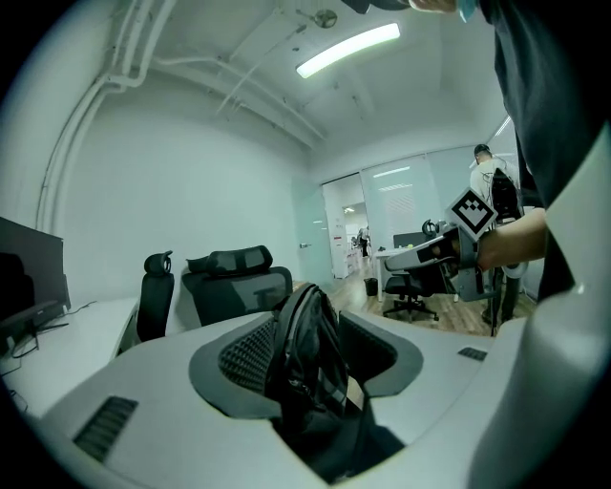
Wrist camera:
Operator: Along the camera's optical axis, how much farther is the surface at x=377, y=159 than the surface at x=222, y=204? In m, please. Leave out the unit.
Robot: 0.91
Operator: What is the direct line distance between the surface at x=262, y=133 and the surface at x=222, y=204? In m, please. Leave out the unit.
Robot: 1.78
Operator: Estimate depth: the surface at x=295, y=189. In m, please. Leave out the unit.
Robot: 2.93
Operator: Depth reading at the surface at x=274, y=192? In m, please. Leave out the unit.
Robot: 2.48
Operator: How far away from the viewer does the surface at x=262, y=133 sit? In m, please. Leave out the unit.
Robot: 2.36
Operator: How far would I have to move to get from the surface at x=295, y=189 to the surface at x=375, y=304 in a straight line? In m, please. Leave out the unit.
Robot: 2.67
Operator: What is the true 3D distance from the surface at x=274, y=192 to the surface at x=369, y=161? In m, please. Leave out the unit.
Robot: 2.13
